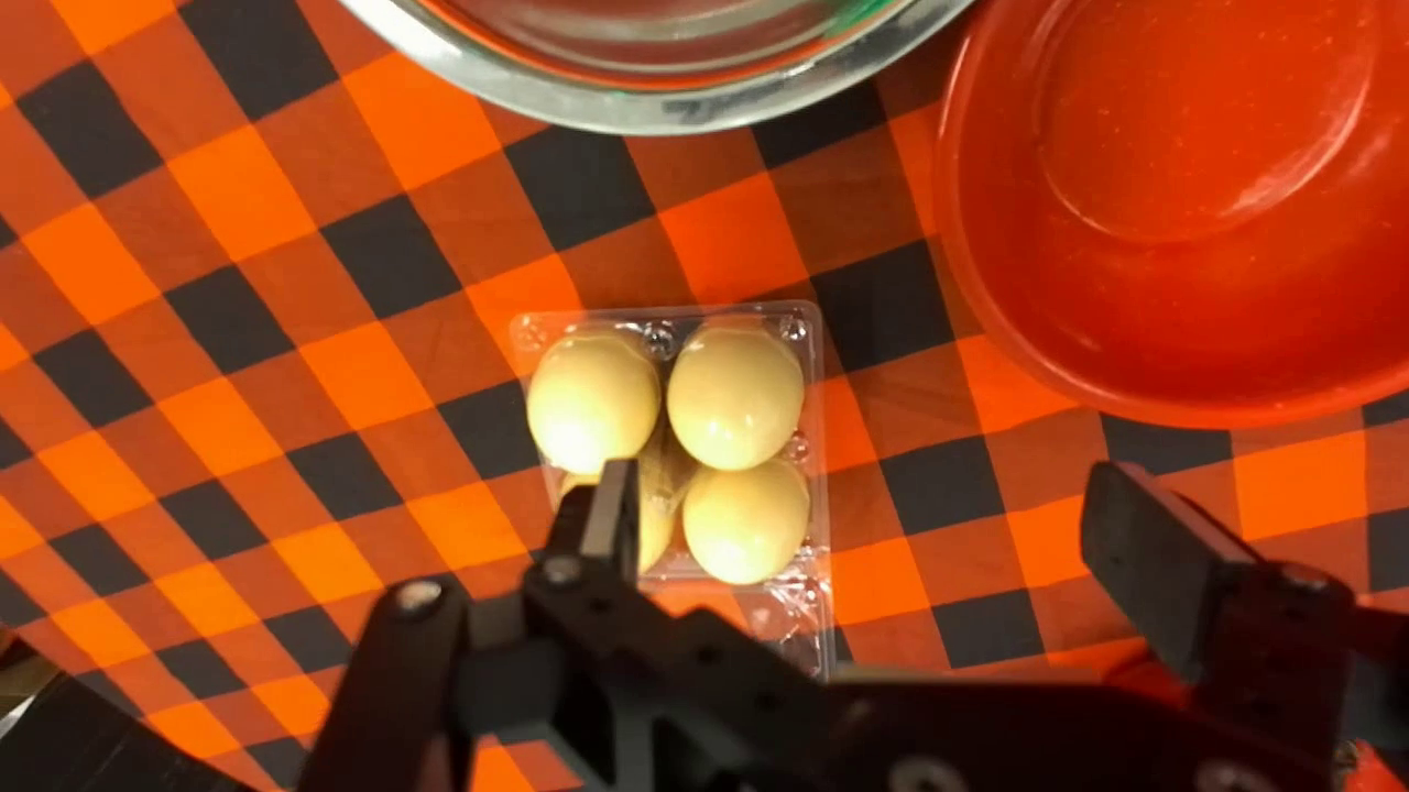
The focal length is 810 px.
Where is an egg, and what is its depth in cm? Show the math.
Location: (735, 377)
Edges: (735, 322), (735, 469)
Size in pixels = 469 - 322 = 147 px
Real size ≈ 4.8 cm
Depth = focal length · real size / size in pixels = 810 · 4.8 / 147 = 26.4 cm
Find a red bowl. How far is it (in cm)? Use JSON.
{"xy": [1171, 163], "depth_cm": 24.7}
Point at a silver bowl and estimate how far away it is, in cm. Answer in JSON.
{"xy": [623, 67], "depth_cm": 19.8}
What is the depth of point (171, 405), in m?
0.351
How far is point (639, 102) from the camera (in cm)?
18.8
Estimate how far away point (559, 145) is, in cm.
27.1
